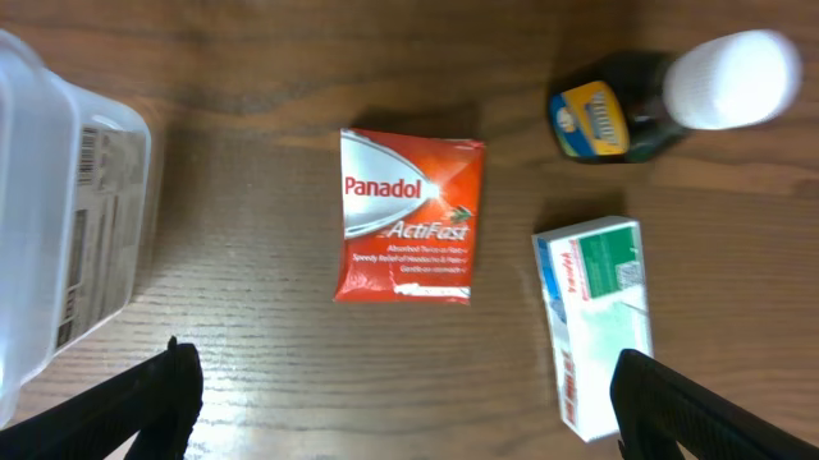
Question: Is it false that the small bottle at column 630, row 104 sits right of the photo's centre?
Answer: No

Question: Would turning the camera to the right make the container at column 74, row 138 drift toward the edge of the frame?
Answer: Yes

